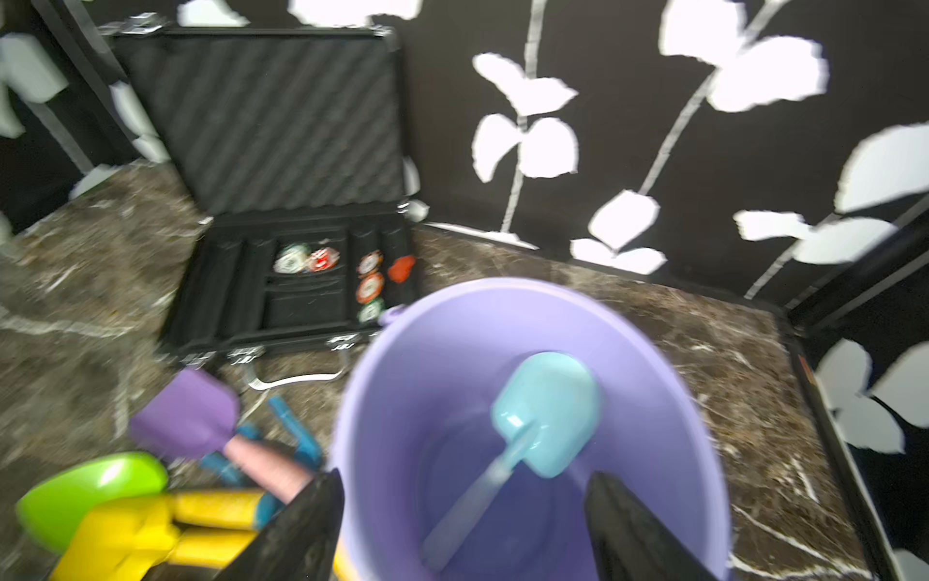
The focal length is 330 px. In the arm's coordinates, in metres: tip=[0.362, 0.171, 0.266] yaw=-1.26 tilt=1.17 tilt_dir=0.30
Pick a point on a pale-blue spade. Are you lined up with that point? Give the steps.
Pale-blue spade: at (548, 413)
Going straight down, the gripper lands at: (451, 558)
Gap right in the picture ≈ 0.073 m
Gap up in the picture ≈ 0.080 m
Picture right, in the arm's axes = (cos(yaw), sin(yaw)) = (cos(-1.26), sin(-1.26)) = (0.306, -0.952)
Picture up, in the arm's axes = (-sin(yaw), cos(yaw)) = (0.952, 0.306)
Move = gap right × picture right + gap up × picture up = 0.073 × (0.306, -0.952) + 0.080 × (0.952, 0.306) = (0.098, -0.045) m
New position = tip + move = (0.362, 0.171) + (0.098, -0.045) = (0.460, 0.126) m
Distance to move = √(0.098² + (-0.045)²) = 0.108 m
Lined up (within 0.02 m)? 0.108 ≥ 0.02, so no
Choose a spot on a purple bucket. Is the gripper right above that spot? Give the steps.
Purple bucket: at (402, 403)
Going straight down, the gripper lands at: (451, 558)
Gap right in the picture ≈ -0.041 m
Gap up in the picture ≈ 0.081 m
Picture right, in the arm's axes = (cos(yaw), sin(yaw)) = (cos(-1.26), sin(-1.26)) = (0.306, -0.952)
Picture up, in the arm's axes = (-sin(yaw), cos(yaw)) = (0.952, 0.306)
Move = gap right × picture right + gap up × picture up = -0.041 × (0.306, -0.952) + 0.081 × (0.952, 0.306) = (0.065, 0.064) m
New position = tip + move = (0.362, 0.171) + (0.065, 0.064) = (0.427, 0.235) m
Distance to move = √(0.065² + 0.064²) = 0.091 m
Lined up (within 0.02 m)? 0.091 ≥ 0.02, so no
